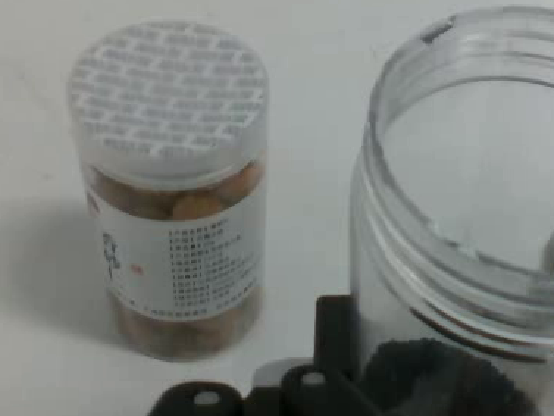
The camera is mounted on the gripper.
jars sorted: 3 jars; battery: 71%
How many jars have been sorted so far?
So far, 3 jars have been sorted.
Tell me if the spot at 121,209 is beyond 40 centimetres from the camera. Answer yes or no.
No.
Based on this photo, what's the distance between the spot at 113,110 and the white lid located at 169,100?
1.8 centimetres.
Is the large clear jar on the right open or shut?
The large clear jar on the right is open.
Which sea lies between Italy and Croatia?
The Adriatic Sea
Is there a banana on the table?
No, there is no banana in view.
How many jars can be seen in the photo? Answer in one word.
Two
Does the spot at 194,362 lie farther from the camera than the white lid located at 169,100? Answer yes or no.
Yes.
